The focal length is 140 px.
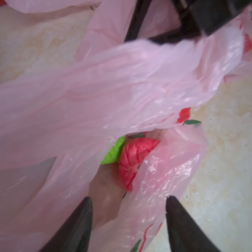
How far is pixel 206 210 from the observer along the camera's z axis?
0.202 meters

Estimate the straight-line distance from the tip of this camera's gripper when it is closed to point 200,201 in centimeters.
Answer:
16.3

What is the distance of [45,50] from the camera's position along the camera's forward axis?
312mm

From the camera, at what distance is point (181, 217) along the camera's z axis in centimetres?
7.2

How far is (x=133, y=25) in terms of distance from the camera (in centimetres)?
12.1

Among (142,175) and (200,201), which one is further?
(200,201)

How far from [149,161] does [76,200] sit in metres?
0.116

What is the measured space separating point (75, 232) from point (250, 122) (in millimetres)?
320

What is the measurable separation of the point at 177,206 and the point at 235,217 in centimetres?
19.1

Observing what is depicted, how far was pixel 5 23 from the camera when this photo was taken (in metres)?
0.344

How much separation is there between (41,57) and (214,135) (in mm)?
375

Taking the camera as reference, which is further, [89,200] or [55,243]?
[89,200]

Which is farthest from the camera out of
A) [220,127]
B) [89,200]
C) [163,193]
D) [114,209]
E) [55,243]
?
[220,127]

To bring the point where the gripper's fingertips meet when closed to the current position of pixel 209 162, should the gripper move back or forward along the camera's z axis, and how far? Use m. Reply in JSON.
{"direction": "forward", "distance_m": 0.131}

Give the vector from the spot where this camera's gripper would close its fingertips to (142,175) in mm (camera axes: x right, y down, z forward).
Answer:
(17, 0, 56)

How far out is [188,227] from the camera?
6.6 centimetres

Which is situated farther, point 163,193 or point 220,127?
point 220,127

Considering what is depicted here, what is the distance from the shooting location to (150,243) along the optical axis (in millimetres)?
185

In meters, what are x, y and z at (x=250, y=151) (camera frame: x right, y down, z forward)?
(0.210, 0.040, 0.237)

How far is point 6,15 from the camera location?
355 mm

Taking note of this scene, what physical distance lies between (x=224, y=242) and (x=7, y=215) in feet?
0.955

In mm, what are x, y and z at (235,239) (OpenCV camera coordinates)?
(147, 143, 190)

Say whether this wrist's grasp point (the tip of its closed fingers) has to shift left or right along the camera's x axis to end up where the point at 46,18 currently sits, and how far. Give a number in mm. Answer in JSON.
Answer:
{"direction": "left", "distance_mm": 202}

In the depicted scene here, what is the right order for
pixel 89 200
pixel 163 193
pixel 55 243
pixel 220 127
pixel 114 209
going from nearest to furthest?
pixel 55 243 < pixel 89 200 < pixel 163 193 < pixel 114 209 < pixel 220 127

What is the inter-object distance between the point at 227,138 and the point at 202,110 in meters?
0.060

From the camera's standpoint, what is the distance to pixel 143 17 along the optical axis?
0.379ft

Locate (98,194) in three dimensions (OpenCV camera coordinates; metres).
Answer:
(-0.039, 0.092, 0.203)
